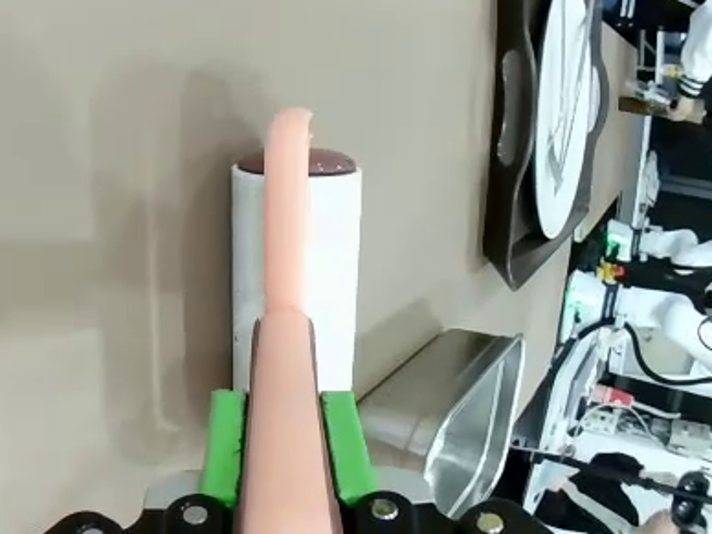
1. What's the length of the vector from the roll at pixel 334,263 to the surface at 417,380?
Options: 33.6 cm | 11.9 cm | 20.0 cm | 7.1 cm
20.0 cm
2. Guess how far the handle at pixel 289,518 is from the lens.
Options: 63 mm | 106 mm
106 mm
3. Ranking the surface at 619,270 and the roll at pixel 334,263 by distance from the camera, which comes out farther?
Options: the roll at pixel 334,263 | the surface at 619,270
the surface at 619,270
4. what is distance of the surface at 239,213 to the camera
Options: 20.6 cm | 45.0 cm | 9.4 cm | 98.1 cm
20.6 cm
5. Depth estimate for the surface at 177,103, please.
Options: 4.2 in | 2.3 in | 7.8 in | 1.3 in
7.8 in
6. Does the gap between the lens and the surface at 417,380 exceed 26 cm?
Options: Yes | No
Yes
